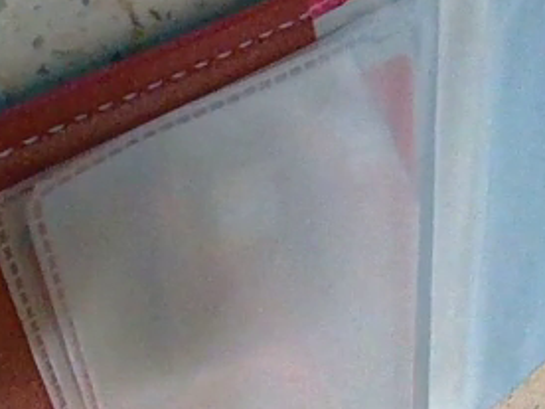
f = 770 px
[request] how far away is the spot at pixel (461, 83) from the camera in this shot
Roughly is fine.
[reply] approx. 113 mm
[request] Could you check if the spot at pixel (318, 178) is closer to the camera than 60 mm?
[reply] no
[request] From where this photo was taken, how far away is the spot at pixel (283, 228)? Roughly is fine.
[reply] approx. 99 mm
